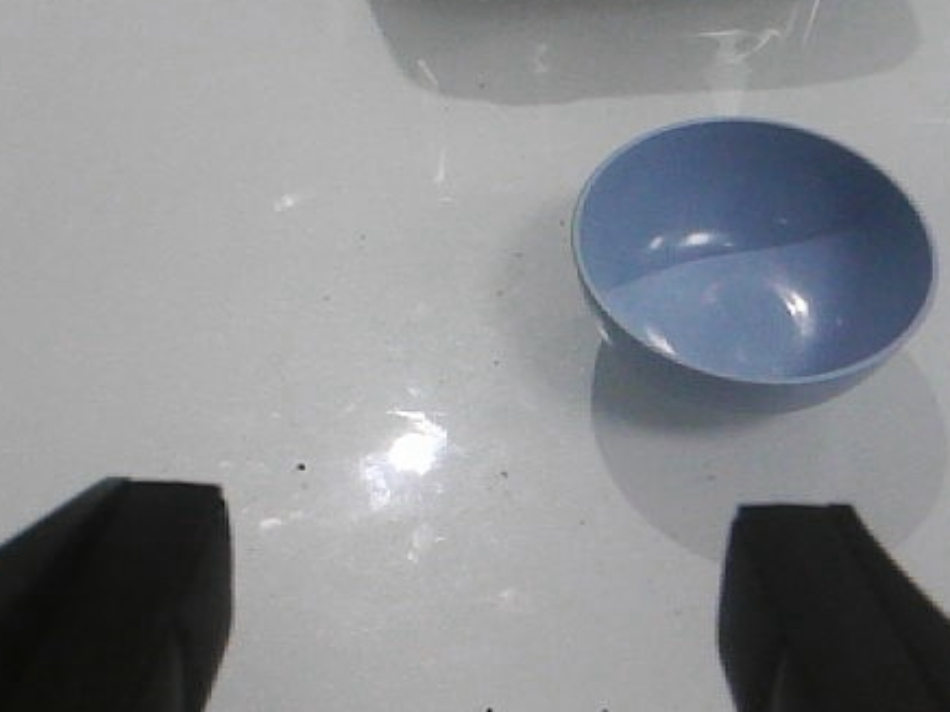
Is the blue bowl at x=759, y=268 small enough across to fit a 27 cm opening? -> Yes.
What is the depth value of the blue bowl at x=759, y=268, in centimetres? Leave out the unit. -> 45.8
